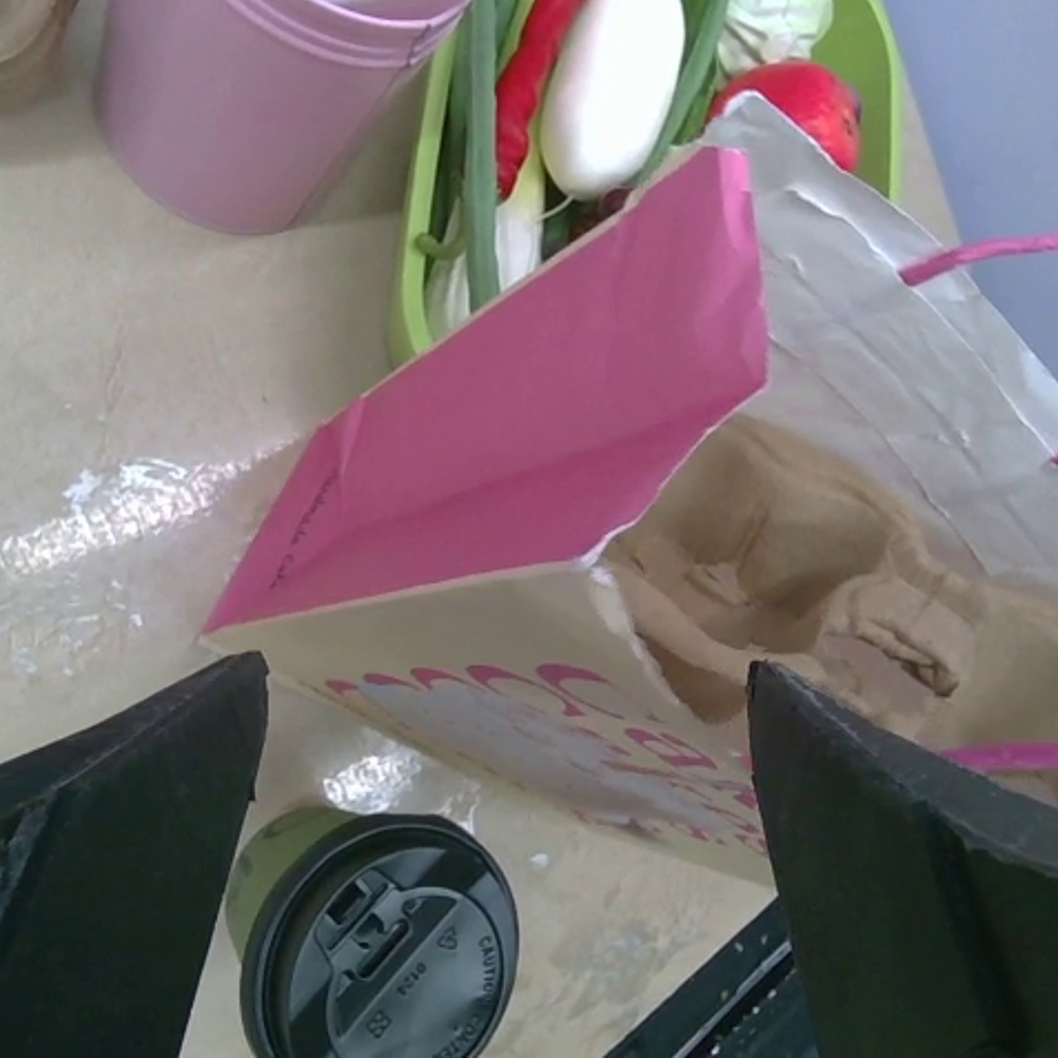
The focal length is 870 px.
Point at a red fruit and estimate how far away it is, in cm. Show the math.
Location: (810, 94)
Edges: (734, 80), (860, 128)
Size in the image = √((860 - 734)² + (128 - 80)²) = 135 px
Actual size ≈ 6.7 cm
Distance from the camera = focal length × actual size / size in the image = 870 × 6.7 / 135 = 43.2 cm
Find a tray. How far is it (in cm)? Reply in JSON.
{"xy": [859, 47], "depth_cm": 51.6}
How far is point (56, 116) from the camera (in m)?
0.343
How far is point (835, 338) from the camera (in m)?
0.229
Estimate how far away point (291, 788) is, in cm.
36.7
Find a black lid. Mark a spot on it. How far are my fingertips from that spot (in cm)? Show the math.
Where the fingertips would meet: at (503, 675), depth ≈ 14.8 cm
Black lid: at (382, 948), depth ≈ 26.3 cm
Forward = object depth - fingertip depth = 26.3 - 14.8 = 11.5 cm
Right of the fingertips ≈ -4.3 cm
Down from the fingertips ≈ 10.3 cm
Distance = √(forward² + right² + down²) = √(11.5² + (-4.3)² + 10.3²) = 16.0 cm
